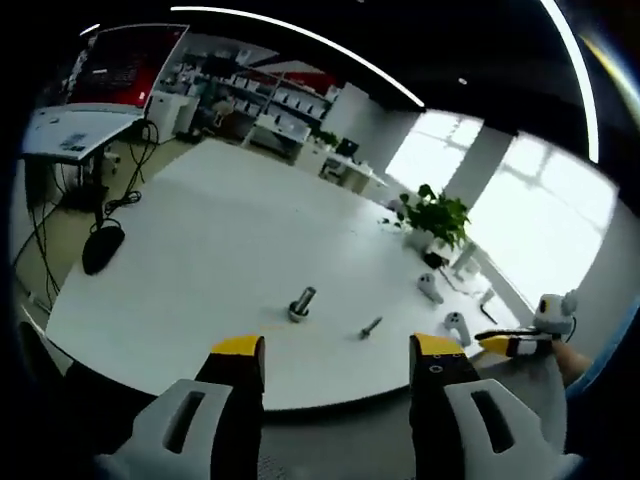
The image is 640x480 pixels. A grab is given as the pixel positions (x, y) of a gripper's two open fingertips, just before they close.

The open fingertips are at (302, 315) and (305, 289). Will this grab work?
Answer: Yes

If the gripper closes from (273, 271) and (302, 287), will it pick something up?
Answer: No

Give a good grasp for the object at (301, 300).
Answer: [[288, 295], [317, 308]]

